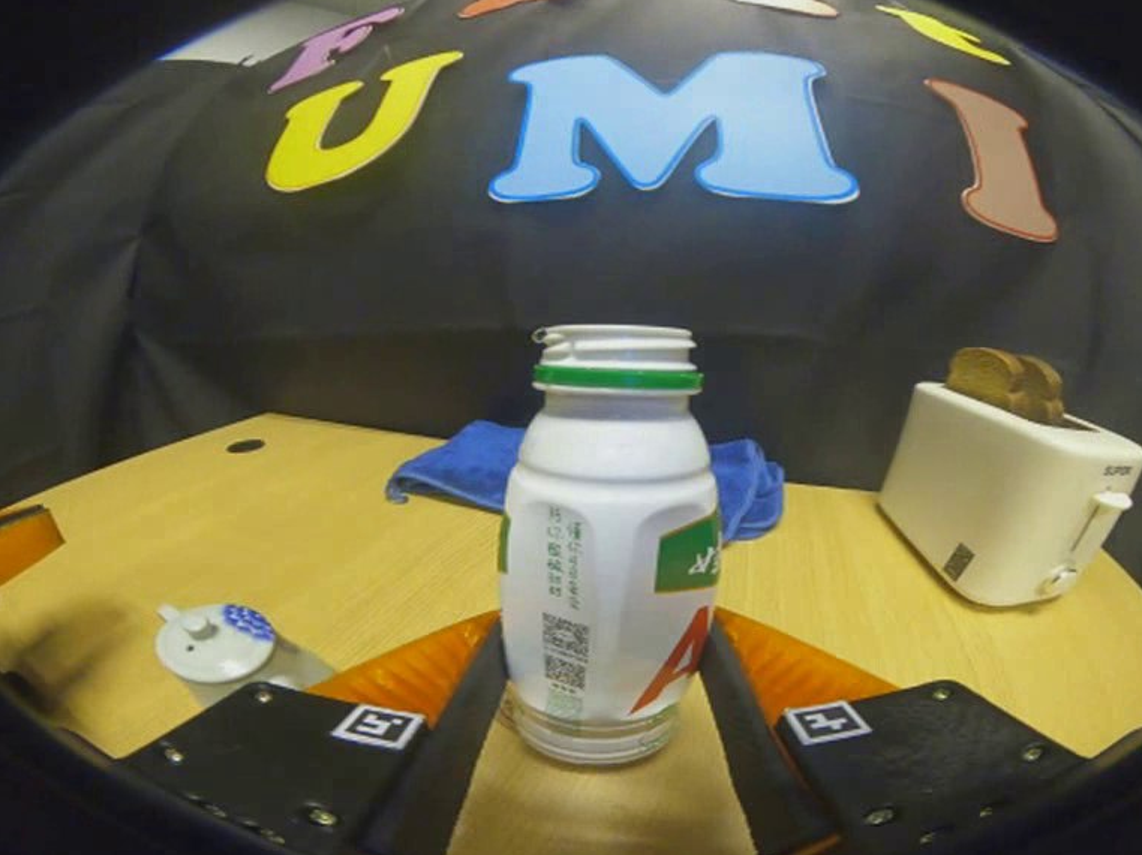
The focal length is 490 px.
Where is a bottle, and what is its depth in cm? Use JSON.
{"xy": [613, 523], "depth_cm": 10.2}
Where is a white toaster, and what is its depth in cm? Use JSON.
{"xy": [1006, 485], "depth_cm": 22.1}
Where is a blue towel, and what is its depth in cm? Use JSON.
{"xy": [466, 466], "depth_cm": 42.7}
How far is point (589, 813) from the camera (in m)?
0.136
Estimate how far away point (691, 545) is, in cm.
10.9
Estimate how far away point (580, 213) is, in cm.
41.9
